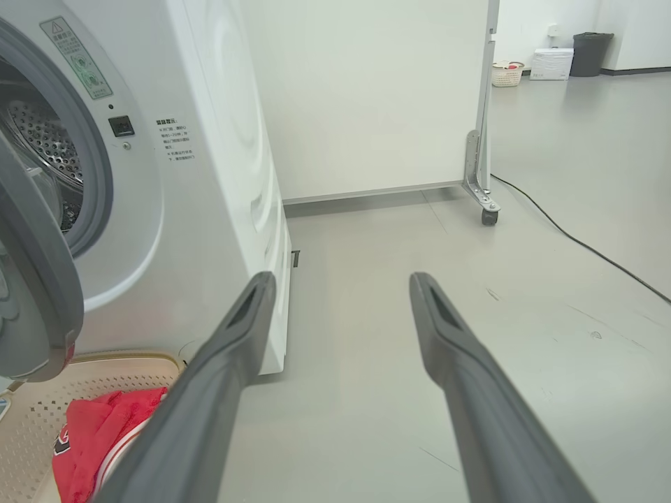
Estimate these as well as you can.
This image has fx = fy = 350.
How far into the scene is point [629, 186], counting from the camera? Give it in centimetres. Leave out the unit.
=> 108.5
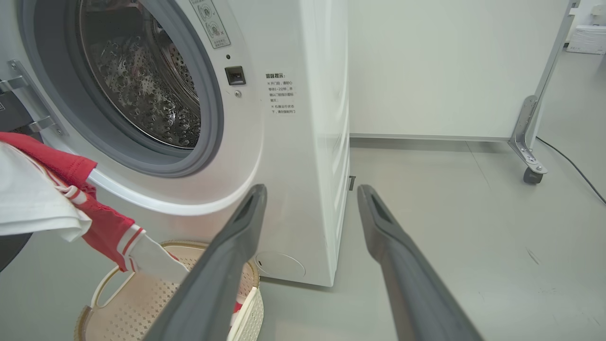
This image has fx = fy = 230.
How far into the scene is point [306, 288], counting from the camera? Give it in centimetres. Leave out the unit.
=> 52.2
